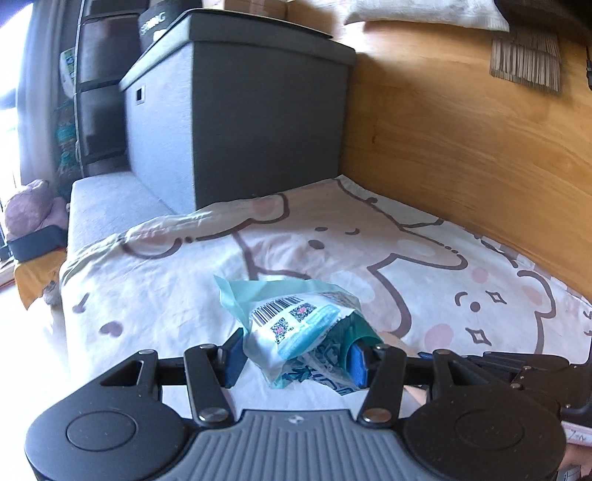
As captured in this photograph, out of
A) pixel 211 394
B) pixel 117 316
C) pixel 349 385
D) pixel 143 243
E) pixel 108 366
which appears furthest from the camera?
pixel 143 243

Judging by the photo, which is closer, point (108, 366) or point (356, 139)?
point (108, 366)

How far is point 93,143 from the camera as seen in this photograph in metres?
0.745

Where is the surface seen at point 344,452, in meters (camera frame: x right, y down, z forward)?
(0.010, 0.038, 0.048)

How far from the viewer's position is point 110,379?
7.0 centimetres

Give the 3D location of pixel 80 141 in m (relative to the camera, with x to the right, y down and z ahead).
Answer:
(-0.794, -0.474, 0.706)

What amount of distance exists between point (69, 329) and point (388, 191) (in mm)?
597

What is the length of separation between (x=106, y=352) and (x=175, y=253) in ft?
0.569

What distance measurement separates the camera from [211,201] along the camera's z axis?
42.4 cm

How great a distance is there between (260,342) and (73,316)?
255mm

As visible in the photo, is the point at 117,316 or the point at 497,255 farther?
the point at 497,255

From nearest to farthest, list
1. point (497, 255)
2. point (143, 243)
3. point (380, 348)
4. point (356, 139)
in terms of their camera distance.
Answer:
point (380, 348)
point (143, 243)
point (497, 255)
point (356, 139)

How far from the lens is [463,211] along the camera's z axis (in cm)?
43.8

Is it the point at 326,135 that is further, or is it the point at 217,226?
the point at 326,135

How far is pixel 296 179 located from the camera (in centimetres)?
52.5

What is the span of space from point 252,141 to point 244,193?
0.300ft

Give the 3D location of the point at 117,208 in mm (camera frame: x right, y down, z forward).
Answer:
(-401, -139, 516)

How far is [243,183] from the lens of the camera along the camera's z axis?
1.473ft

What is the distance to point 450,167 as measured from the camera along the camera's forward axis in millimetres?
427

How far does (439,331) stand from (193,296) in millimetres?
264

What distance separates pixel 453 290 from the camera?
32.0 cm

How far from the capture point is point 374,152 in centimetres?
53.5

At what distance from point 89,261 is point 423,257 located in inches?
18.81
